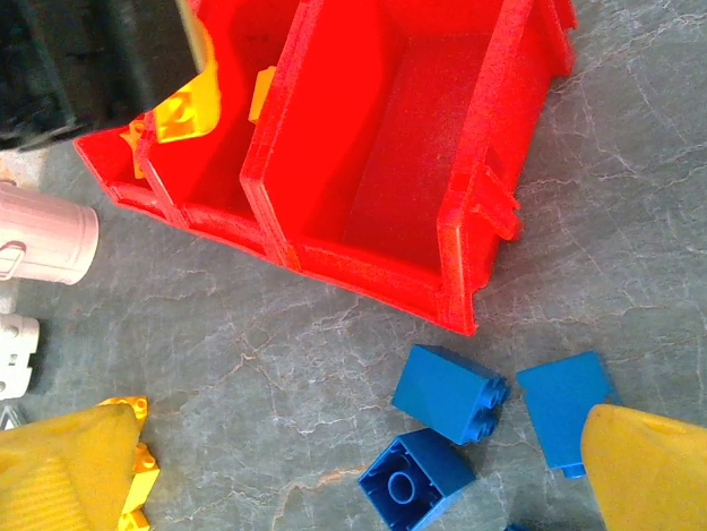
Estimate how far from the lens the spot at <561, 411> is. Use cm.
Approximately 17.2 centimetres.
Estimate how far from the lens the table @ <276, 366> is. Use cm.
Approximately 30.4 centimetres.
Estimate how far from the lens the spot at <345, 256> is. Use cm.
Approximately 23.0 centimetres.
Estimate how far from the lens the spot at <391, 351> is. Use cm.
Approximately 25.5 centimetres.
